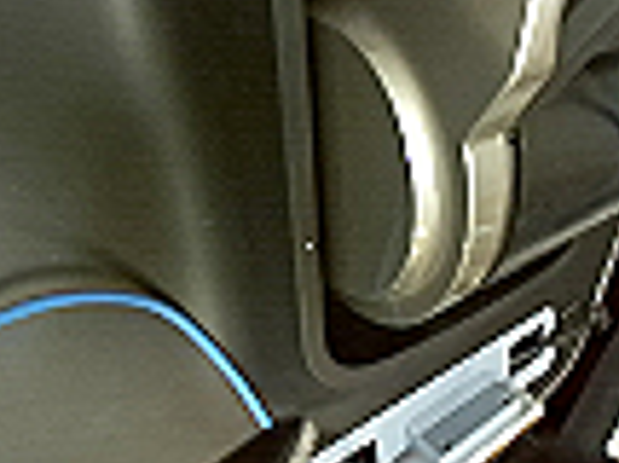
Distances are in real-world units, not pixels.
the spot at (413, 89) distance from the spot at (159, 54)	84 mm
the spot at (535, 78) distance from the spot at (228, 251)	126 mm
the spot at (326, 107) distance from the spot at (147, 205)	72 mm
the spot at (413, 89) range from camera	139 mm
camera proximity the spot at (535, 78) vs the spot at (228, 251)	The spot at (535, 78)
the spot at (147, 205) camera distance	188 mm
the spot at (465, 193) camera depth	140 mm
